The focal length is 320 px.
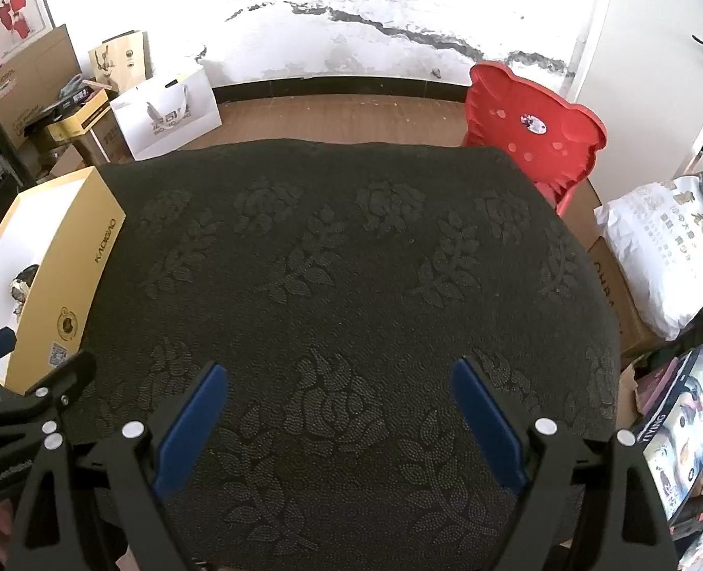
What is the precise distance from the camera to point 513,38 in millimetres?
1041

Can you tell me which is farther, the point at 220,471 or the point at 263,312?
the point at 263,312

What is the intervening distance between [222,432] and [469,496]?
9.35 inches

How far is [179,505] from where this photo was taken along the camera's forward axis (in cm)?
21.2

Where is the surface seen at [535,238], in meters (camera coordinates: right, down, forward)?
(0.255, -0.064, 0.379)

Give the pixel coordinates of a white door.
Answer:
[673, 46]

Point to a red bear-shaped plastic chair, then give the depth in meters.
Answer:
(540, 134), 0.520 meters

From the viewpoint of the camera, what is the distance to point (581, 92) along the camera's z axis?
106.9cm

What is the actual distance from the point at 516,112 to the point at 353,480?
27.30 inches

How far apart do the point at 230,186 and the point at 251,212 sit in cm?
7.1

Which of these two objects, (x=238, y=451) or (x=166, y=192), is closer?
(x=238, y=451)

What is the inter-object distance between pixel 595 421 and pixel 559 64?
1802 millimetres

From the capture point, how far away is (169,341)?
298 millimetres

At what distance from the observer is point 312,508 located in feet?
0.734

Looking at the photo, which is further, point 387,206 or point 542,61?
point 542,61

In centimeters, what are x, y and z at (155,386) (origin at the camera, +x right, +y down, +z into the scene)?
(-20.4, 10.7, 27.2)

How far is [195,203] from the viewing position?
39.9 cm

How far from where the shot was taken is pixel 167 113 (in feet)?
3.296

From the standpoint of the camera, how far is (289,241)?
36.6 centimetres
